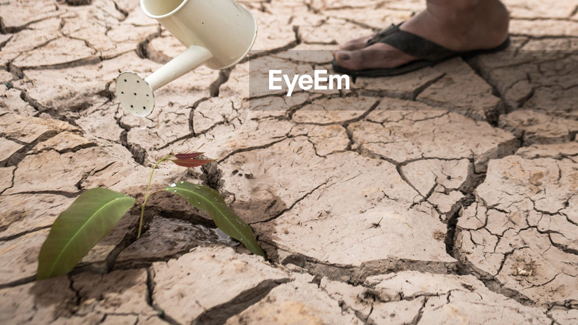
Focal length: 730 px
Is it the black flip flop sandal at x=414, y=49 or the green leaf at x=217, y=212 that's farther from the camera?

The black flip flop sandal

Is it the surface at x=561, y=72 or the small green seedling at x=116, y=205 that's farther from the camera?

The surface at x=561, y=72

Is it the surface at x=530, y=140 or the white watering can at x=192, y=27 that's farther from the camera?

The surface at x=530, y=140

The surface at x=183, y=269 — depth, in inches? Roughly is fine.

Roughly 27 in

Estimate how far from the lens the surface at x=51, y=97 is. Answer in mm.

Roughly 976 mm

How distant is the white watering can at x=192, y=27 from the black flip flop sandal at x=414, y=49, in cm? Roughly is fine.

Roughly 40 cm

